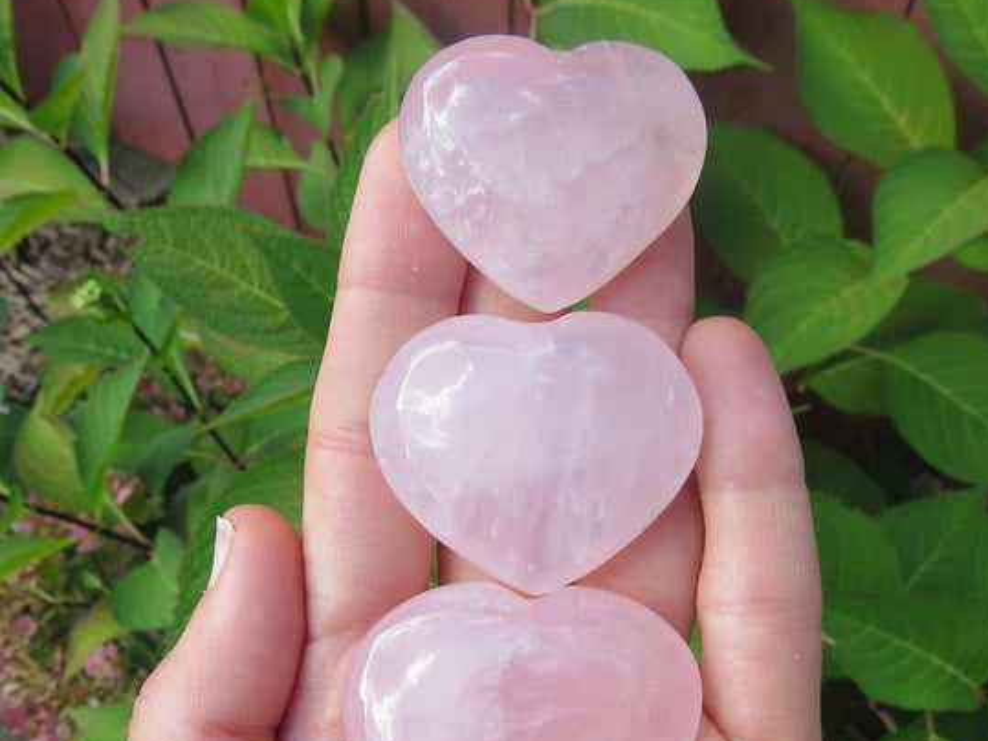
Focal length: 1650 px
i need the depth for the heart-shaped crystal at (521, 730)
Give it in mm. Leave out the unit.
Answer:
255
